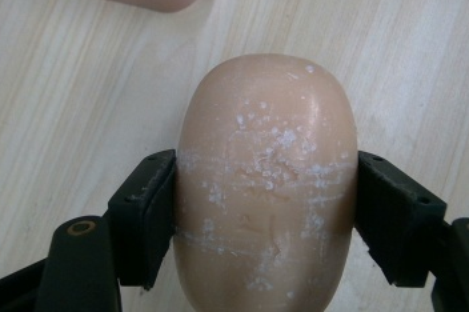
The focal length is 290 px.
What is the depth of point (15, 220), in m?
0.16
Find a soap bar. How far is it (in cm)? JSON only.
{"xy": [268, 148], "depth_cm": 7.3}
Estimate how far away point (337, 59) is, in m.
0.15
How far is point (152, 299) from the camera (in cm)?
15.4
